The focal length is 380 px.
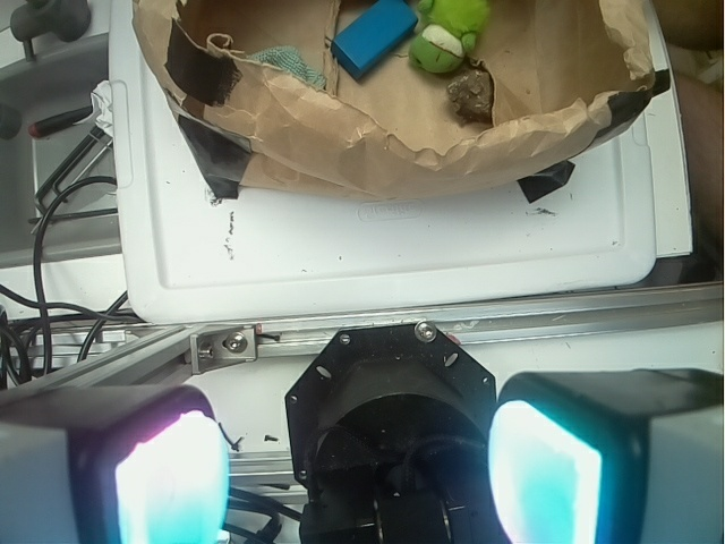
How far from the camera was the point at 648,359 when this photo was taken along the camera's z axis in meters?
0.27

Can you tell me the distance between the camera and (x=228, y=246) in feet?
0.89

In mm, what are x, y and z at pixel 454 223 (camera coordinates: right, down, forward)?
(79, -38, 268)

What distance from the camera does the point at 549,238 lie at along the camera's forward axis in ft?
0.88

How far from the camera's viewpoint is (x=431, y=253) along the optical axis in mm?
268

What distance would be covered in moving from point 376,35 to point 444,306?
0.19 meters

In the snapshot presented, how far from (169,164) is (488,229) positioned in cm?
23.8

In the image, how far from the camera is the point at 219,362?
26.3 cm

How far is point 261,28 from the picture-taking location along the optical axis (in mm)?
267

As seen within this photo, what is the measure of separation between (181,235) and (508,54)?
27.0 cm

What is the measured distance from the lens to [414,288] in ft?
0.88

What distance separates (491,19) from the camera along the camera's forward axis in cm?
25.1

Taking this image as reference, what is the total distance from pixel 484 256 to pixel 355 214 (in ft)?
0.32

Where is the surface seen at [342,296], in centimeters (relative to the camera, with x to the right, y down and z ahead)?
(-0.1, 1.4, 26.8)

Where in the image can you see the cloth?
(281,56)
